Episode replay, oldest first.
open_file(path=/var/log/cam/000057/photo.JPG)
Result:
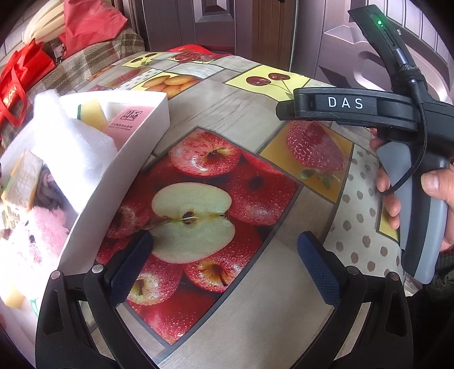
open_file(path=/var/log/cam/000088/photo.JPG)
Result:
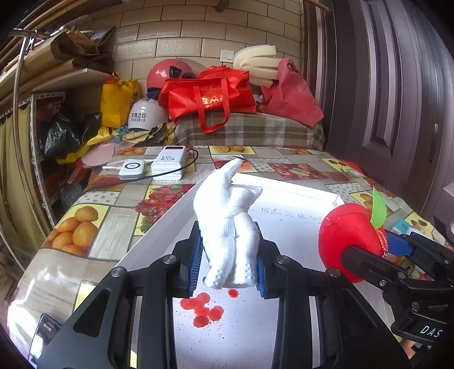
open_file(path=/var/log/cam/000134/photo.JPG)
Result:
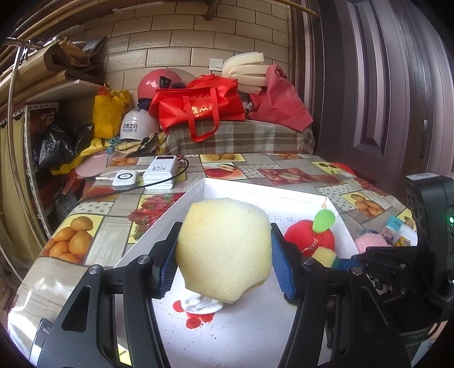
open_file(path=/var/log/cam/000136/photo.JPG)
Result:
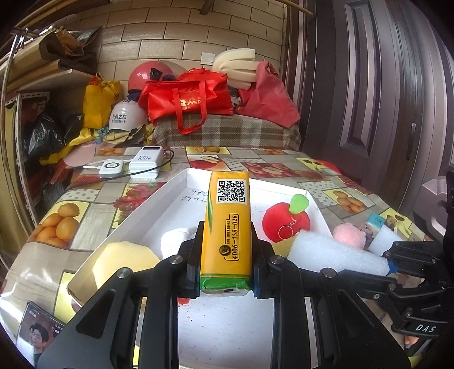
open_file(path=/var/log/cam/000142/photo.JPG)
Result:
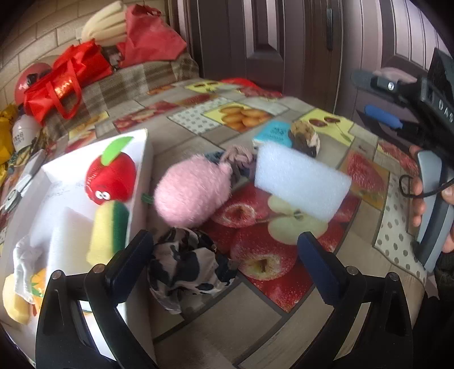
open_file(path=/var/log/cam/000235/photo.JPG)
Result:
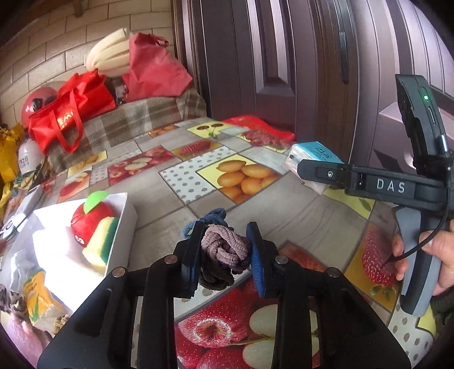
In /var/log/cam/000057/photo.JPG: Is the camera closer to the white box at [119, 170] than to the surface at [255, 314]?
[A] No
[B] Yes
[A]
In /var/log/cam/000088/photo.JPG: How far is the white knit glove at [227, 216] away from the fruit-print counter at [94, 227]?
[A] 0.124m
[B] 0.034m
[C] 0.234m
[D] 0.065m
[C]
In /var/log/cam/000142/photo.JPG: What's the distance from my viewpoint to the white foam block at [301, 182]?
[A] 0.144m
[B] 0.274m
[A]
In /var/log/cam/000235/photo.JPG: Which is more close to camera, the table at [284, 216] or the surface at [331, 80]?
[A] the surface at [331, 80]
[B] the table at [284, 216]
[B]
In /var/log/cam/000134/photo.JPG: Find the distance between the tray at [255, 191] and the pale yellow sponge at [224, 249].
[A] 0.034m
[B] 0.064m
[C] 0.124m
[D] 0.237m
[D]
